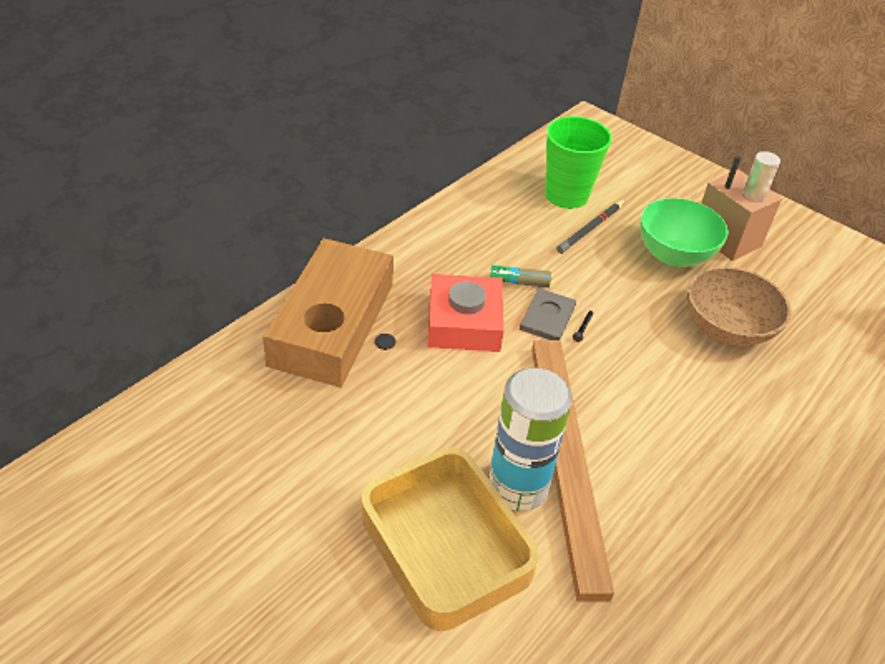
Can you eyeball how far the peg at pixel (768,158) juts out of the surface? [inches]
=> 2.0 in.
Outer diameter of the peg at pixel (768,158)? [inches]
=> 1.0 in.
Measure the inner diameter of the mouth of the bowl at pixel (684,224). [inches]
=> 3.6 in.
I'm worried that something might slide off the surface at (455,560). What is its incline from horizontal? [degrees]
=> 0 deg.
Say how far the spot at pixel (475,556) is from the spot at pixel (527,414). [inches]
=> 5.5 in.
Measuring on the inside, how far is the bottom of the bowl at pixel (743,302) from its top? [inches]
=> 1.3 in.
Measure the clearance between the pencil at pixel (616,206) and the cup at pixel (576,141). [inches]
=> 1.0 in.
